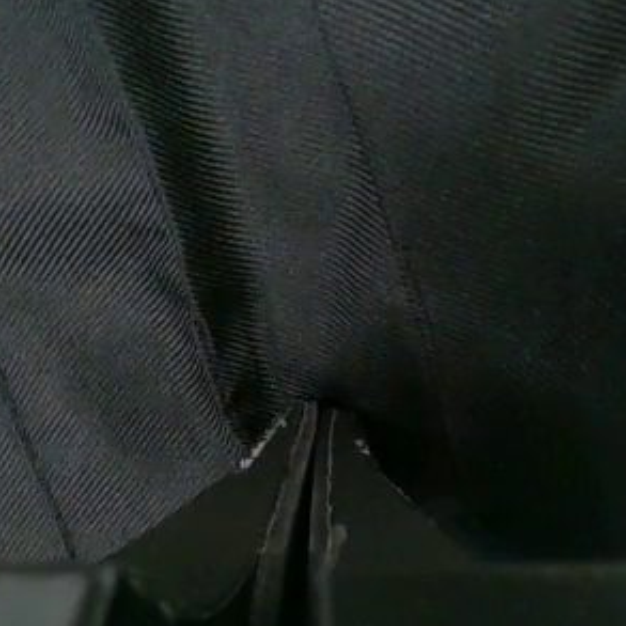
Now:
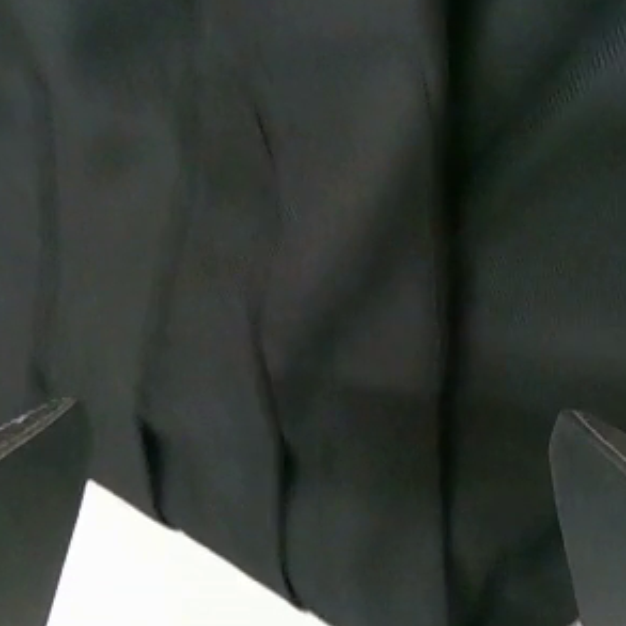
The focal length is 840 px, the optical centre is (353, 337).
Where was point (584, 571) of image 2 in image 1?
on the gripper
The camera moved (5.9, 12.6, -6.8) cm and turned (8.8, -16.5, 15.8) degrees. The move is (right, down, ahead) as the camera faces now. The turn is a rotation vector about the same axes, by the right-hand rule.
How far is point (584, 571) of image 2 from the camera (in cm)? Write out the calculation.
In image 1: it moves with the camera, so can't triangulate
Depth by eye ≈ 13.0 cm
